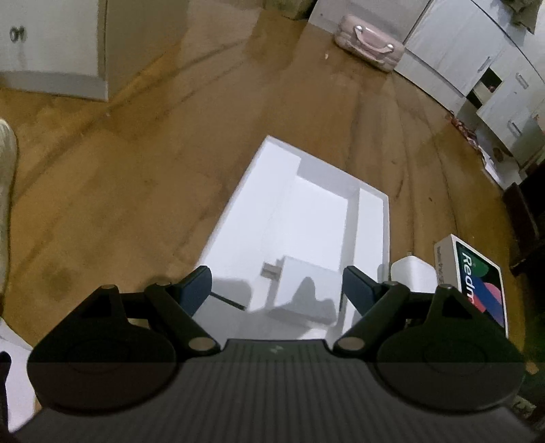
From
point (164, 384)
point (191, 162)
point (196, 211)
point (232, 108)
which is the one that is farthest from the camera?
point (232, 108)

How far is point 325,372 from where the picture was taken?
49 mm

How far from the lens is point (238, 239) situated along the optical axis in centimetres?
20.6

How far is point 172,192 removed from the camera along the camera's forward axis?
0.244 metres

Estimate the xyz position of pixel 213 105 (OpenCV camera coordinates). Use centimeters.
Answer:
(-9.2, -16.0, 34.4)

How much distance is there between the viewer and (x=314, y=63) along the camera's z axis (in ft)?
1.954

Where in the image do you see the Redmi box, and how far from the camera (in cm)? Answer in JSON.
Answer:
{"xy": [477, 276], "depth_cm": 28.2}

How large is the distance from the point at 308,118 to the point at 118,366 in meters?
0.423

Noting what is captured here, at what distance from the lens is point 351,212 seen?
0.960ft

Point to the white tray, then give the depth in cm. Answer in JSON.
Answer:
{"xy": [307, 211], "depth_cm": 28.5}

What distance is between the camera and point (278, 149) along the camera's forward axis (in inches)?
11.17

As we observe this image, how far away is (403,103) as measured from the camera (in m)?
0.687

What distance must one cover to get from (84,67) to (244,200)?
10.95 inches

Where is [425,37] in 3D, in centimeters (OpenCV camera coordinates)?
(64.7, -75.5, 74.4)

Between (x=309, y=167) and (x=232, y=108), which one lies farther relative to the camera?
(x=232, y=108)

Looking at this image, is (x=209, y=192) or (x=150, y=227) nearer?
(x=150, y=227)

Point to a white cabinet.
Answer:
[51, 48]

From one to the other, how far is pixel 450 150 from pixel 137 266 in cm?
82.2

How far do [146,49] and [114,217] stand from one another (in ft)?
1.013

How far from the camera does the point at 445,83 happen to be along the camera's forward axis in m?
0.854
